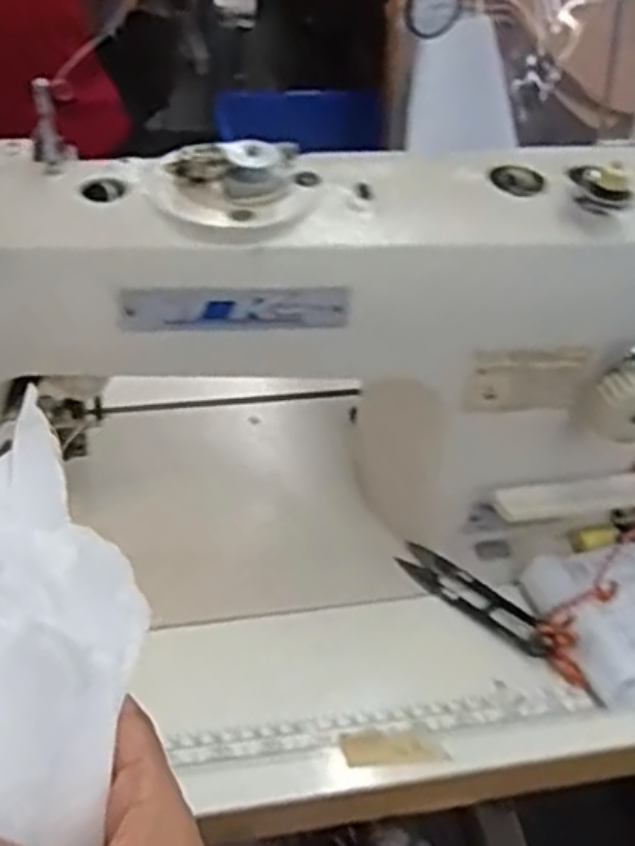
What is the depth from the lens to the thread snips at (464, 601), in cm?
52.8
